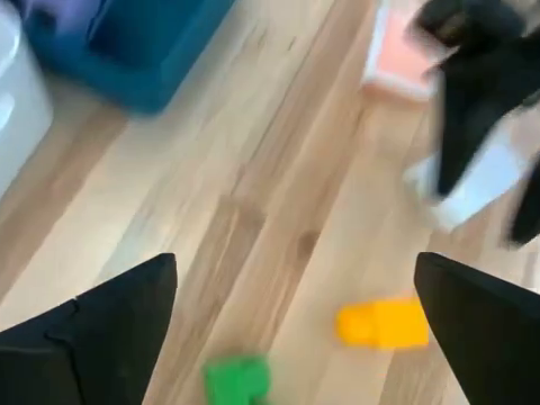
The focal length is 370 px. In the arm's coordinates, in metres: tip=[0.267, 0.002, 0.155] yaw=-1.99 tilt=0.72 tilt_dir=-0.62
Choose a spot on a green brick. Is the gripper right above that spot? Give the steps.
Green brick: pixel (236, 378)
Spot straight below the gripper: (244, 311)
Offset right in the picture ≈ -0.006 m
Offset up in the picture ≈ -0.042 m
Picture right, in the arm's axes = (cos(yaw), sin(yaw)) = (cos(-1.99), sin(-1.99)) = (-0.407, -0.913)
Picture up, in the arm's axes = (-sin(yaw), cos(yaw)) = (0.913, -0.407)
Move = offset right × picture right + offset up × picture up = -0.006 × (-0.407, -0.913) + (-0.042) × (0.913, -0.407) = (-0.036, 0.023) m
Target = tip + move = (0.267, 0.002) + (-0.036, 0.023) = (0.231, 0.025) m
Length of the move = √((-0.036)² + 0.023²) = 0.043 m
Lined up (within 0.02 m)? 0.043 ≥ 0.02, so no
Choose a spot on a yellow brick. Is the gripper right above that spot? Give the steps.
Yellow brick: pixel (383, 322)
Spot straight below the gripper: (244, 311)
Offset right in the picture ≈ 0.092 m
Offset up in the picture ≈ -0.008 m
Picture right, in the arm's axes = (cos(yaw), sin(yaw)) = (cos(-1.99), sin(-1.99)) = (-0.407, -0.913)
Picture up, in the arm's axes = (-sin(yaw), cos(yaw)) = (0.913, -0.407)
Move = offset right × picture right + offset up × picture up = 0.092 × (-0.407, -0.913) + (-0.008) × (0.913, -0.407) = (-0.045, -0.081) m
Target = tip + move = (0.267, 0.002) + (-0.045, -0.081) = (0.222, -0.079) m
Length of the move = √((-0.045)² + (-0.081)²) = 0.093 m
Lined up (within 0.02 m)? 0.093 ≥ 0.02, so no
